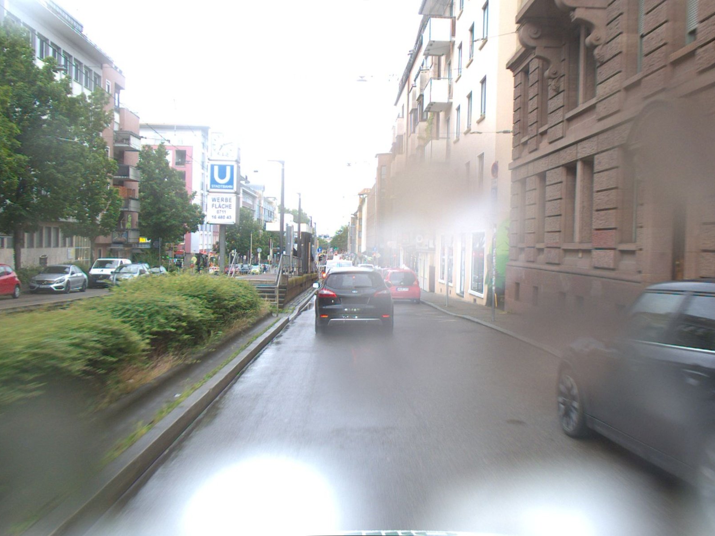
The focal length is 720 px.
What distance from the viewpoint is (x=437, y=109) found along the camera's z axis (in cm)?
4019

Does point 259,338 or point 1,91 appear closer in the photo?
point 259,338

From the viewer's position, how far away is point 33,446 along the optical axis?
194 inches

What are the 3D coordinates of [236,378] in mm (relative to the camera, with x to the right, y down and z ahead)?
(-1643, 1440, 9839)

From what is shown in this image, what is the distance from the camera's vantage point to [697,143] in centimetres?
1136

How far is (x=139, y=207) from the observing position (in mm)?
68643

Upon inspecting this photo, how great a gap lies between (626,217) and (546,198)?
18.9 feet

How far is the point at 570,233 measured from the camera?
739 inches

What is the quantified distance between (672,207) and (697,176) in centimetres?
166

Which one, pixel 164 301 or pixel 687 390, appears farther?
pixel 164 301

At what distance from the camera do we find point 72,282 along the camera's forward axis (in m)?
37.1

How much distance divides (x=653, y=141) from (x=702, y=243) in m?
2.06

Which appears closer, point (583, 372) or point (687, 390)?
point (687, 390)

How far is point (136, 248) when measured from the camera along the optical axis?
75.8 metres

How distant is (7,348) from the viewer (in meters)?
4.84

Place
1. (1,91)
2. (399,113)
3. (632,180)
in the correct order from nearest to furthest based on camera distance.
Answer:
1. (632,180)
2. (1,91)
3. (399,113)

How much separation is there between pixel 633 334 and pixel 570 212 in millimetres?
13542

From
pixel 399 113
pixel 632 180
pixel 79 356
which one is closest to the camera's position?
pixel 79 356

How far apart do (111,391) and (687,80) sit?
10539 mm

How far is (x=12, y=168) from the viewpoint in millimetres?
32617

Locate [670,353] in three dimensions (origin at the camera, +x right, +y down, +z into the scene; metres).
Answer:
(2.14, 0.55, 4.91)

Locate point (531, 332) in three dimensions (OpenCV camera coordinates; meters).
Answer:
(3.92, 1.38, 16.22)

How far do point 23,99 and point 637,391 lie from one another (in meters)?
36.0
